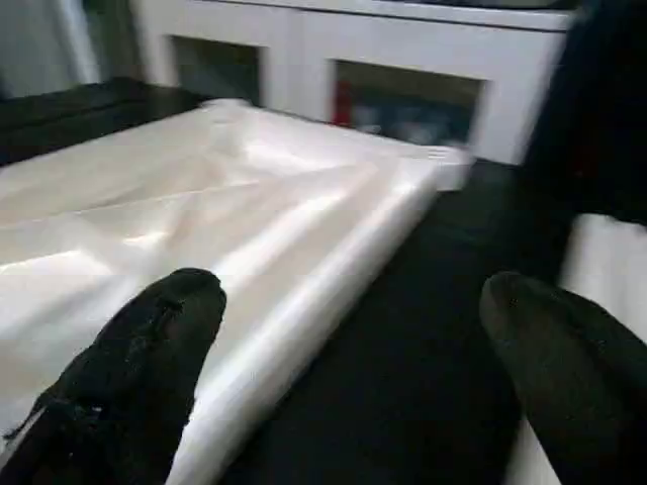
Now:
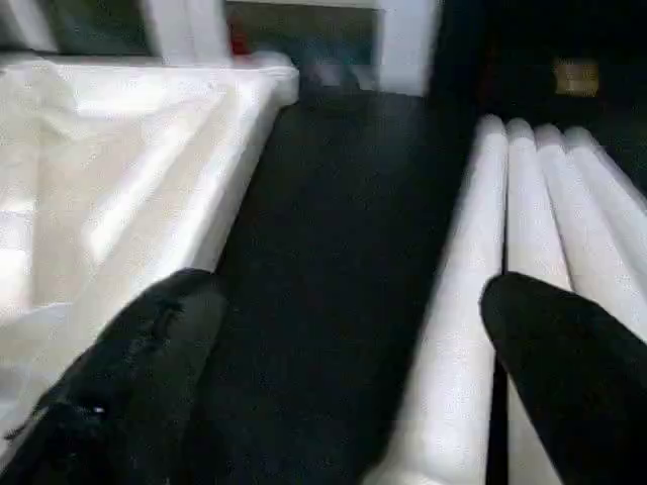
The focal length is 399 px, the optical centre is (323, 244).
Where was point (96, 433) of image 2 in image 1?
on the gripper
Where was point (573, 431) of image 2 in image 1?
on the gripper
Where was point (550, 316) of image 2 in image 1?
on the gripper
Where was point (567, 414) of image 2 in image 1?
on the gripper
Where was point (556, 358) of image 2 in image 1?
on the gripper
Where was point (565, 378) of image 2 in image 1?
on the gripper
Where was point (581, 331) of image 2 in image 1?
on the gripper
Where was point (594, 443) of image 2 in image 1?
on the gripper
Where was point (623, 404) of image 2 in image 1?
on the gripper
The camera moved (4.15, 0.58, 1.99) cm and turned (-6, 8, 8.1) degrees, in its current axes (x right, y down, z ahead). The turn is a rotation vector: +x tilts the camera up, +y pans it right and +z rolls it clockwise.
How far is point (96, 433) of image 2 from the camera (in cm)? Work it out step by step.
In image 1: it moves with the camera, so can't triangulate
Depth: about 5.3 cm
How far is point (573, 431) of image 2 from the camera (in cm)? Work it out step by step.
In image 1: it moves with the camera, so can't triangulate
Depth: about 7.2 cm
